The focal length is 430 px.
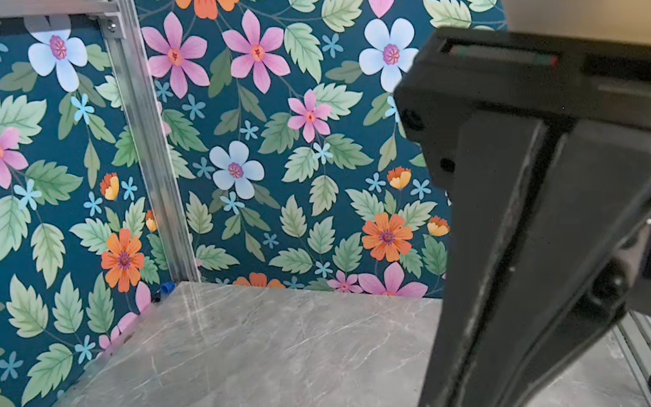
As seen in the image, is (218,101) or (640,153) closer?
(640,153)

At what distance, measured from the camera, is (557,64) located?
3.91 inches

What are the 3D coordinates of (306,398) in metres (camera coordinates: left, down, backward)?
(0.022, 0.225, -0.521)

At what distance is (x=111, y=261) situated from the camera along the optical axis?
69.3 cm

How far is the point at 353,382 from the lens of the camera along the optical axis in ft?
1.755

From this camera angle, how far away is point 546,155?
0.094 meters

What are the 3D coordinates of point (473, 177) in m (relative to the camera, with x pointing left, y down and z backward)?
(-0.035, -0.006, -0.099)

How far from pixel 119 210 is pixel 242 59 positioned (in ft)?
0.898

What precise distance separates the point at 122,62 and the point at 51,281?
0.983 feet

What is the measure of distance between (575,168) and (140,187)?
749 mm

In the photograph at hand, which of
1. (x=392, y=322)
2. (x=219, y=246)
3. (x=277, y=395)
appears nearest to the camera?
(x=277, y=395)

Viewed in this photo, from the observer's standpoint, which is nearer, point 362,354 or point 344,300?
point 362,354

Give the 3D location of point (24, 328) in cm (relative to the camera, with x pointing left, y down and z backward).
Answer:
(33.7, 14.0, -55.9)

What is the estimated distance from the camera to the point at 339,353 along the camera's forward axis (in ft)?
1.915

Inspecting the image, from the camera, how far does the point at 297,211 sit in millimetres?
758

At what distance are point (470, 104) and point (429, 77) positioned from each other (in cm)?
1.5

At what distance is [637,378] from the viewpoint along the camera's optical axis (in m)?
0.479

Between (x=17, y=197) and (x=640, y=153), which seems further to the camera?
(x=17, y=197)

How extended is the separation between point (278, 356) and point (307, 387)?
0.240ft

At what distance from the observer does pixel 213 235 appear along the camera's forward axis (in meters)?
0.816

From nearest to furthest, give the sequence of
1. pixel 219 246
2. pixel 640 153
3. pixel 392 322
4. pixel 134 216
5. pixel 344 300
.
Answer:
pixel 640 153 → pixel 392 322 → pixel 344 300 → pixel 134 216 → pixel 219 246

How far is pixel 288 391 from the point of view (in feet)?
1.749

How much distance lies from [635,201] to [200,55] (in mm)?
696
